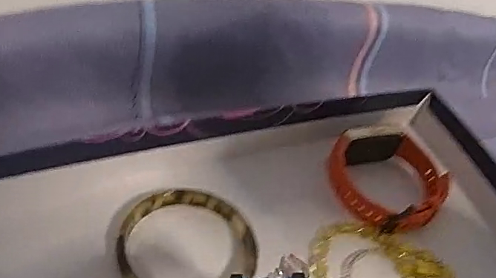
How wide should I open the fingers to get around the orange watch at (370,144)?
67 mm

